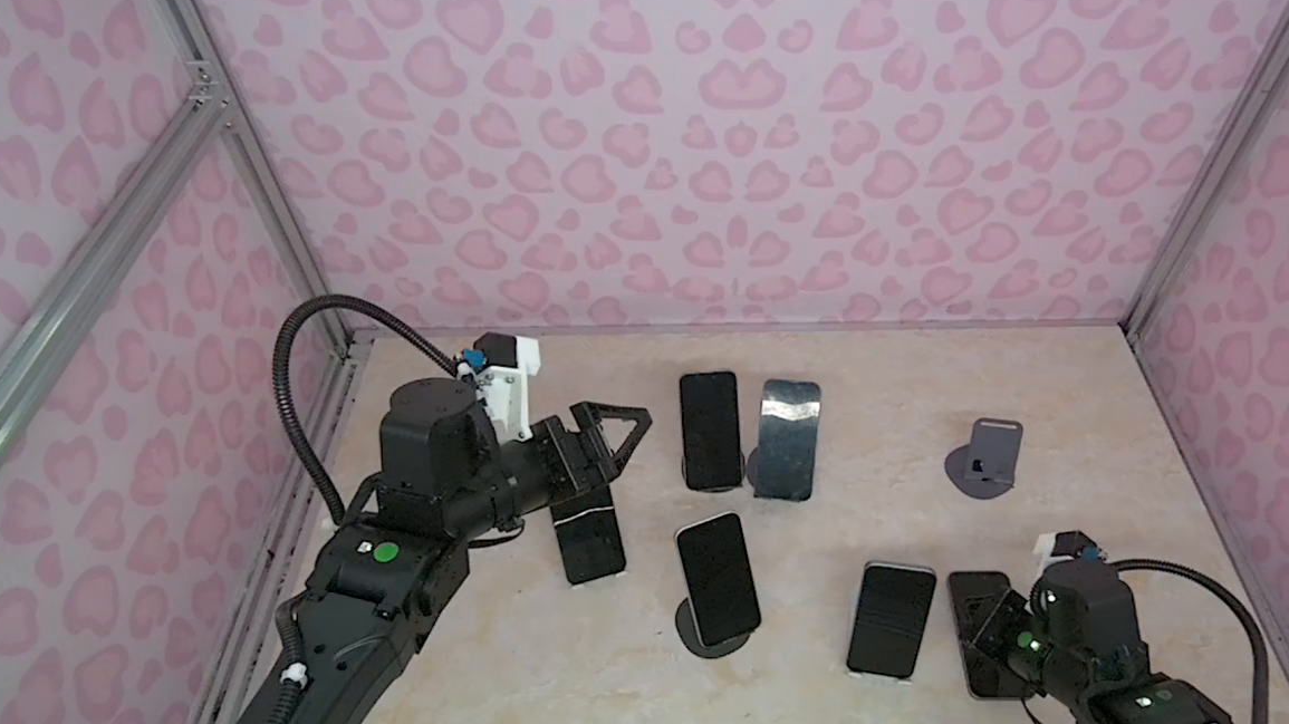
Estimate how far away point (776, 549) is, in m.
1.00
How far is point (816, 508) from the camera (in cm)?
103.7
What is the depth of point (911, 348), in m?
1.22
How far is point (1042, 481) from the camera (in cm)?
106.1
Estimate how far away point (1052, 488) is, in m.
1.05
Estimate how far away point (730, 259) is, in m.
1.17
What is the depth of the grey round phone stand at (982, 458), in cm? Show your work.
Edges: (976, 500), (987, 416)
Physical span ≈ 10.8 cm
Apparent span = √((987 - 976)² + (500 - 416)²) = 85 px
Focal length ≈ 830 px
Depth = focal length · physical span / apparent span = 830 · 10.8 / 85 = 105.5 cm
